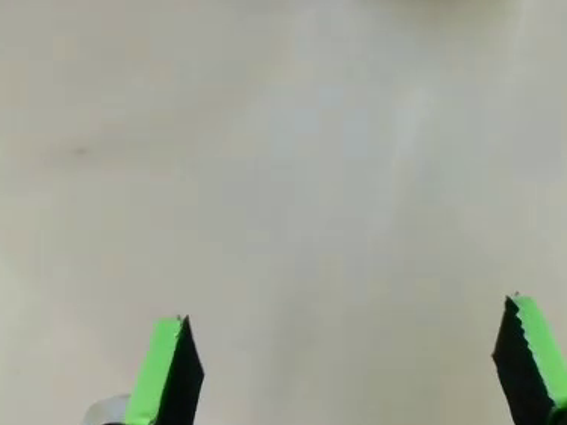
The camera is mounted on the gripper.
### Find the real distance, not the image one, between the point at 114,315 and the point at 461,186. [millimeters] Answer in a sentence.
distance from the point at 114,315 to the point at 461,186 is roughly 266 millimeters

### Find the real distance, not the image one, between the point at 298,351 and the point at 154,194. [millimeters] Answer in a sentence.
distance from the point at 298,351 to the point at 154,194 is roughly 150 millimeters

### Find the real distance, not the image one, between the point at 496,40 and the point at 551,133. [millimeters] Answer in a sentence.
distance from the point at 496,40 to the point at 551,133 is roughly 74 millimeters

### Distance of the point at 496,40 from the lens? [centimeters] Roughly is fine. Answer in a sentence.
The range from the camera to the point at 496,40 is 34 centimeters.

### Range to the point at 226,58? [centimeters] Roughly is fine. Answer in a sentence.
Seen from the camera, the point at 226,58 lies at a depth of 38 centimeters.

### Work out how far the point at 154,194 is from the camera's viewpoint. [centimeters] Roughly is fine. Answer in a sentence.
The camera is separated from the point at 154,194 by 39 centimeters.

